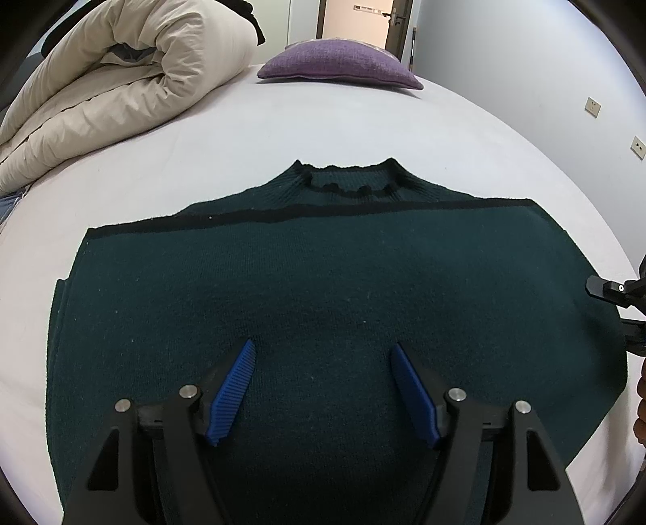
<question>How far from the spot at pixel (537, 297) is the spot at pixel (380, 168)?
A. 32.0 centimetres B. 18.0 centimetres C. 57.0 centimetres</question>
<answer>B</answer>
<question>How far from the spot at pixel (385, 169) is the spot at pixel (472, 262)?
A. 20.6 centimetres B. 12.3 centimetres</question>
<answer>B</answer>
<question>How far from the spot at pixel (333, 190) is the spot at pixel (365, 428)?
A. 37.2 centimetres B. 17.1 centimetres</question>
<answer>B</answer>
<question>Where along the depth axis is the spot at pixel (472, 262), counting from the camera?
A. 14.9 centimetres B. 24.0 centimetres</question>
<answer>A</answer>
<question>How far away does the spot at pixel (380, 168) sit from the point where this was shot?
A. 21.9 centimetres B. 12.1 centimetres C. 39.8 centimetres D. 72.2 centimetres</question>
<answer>A</answer>
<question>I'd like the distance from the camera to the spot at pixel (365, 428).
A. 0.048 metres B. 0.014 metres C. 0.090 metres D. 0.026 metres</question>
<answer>C</answer>
